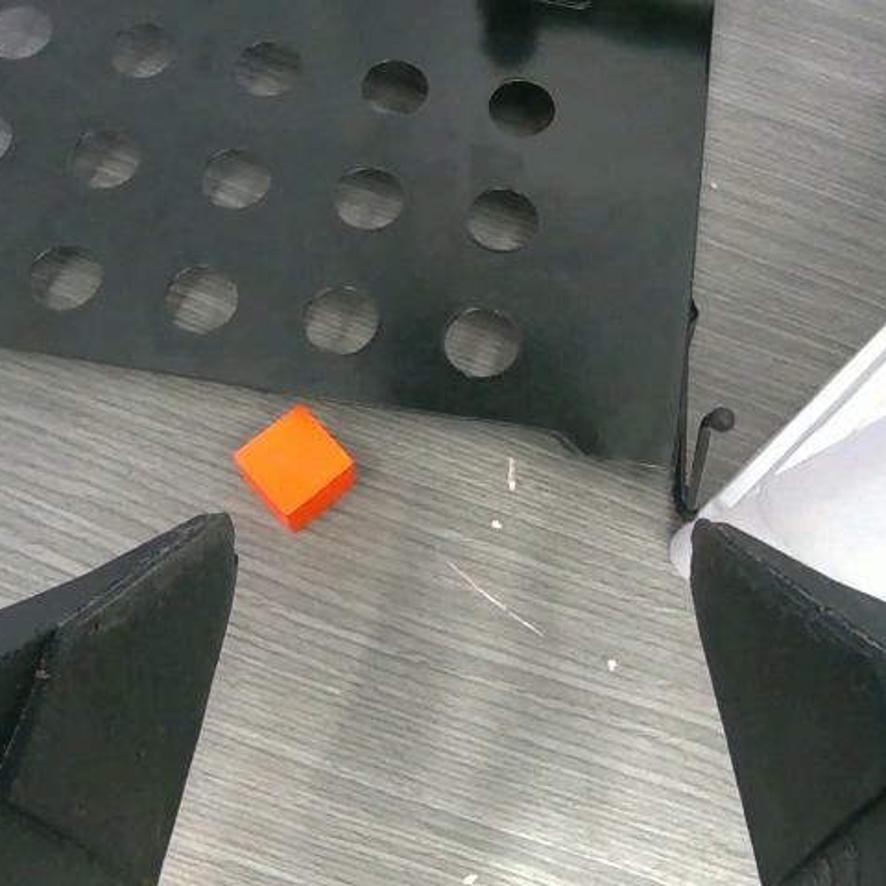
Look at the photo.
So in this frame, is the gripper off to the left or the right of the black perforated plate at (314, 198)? right
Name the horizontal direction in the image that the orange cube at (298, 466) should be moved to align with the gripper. right
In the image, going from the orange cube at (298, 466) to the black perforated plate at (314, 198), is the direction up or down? up
